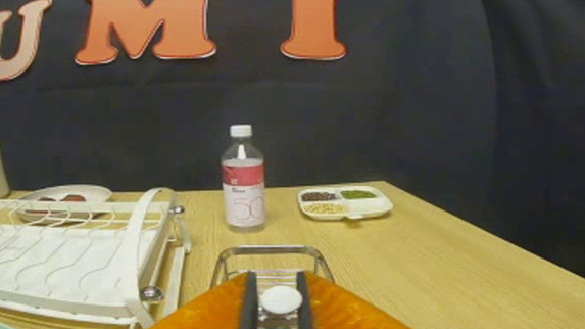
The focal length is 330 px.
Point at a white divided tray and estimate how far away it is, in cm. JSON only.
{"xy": [345, 201], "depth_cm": 56.7}
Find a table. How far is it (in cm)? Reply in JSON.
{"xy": [482, 290], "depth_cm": 25.6}
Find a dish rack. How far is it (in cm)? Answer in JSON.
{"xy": [34, 259], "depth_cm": 33.2}
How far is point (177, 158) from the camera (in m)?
0.736
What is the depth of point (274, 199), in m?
0.666
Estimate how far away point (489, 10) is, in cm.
67.1
